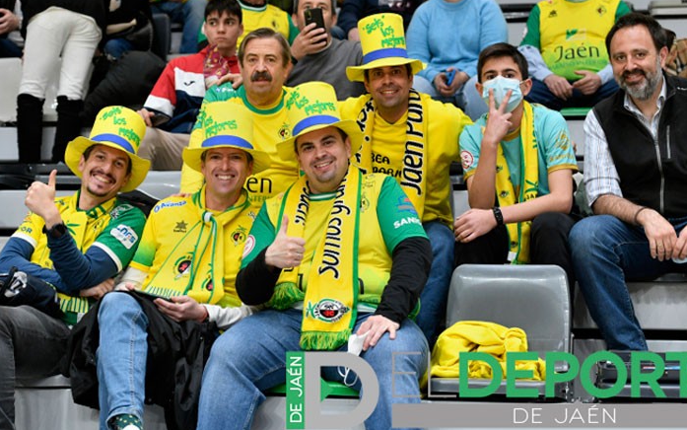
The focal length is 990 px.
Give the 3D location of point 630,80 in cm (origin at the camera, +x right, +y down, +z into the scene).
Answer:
(99, -47, 341)

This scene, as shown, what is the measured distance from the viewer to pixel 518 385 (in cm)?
282

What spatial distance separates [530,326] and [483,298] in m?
0.17

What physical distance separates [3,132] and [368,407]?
10.2 ft

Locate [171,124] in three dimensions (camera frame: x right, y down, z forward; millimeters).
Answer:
(-814, -426, 4683)

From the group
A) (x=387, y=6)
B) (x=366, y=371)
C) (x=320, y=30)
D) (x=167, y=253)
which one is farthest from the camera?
(x=387, y=6)

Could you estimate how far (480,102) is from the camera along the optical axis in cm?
424

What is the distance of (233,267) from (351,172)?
1.65 ft

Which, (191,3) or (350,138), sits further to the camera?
(191,3)

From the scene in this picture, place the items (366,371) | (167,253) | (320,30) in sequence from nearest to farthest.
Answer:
(366,371), (167,253), (320,30)

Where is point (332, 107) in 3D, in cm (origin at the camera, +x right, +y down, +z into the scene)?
(-3, -35, 318)

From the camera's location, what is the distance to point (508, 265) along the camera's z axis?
3179 mm

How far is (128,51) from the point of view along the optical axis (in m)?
5.06

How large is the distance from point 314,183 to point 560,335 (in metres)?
0.91

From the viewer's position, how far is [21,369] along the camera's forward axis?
10.3 ft

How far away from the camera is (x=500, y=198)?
354 cm

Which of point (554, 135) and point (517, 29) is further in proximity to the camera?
point (517, 29)

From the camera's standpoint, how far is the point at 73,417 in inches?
125

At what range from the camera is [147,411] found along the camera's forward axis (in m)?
3.07

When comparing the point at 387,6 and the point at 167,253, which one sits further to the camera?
the point at 387,6

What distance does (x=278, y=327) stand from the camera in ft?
9.78

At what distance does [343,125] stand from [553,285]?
32.6 inches

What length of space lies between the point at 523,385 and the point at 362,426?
491mm
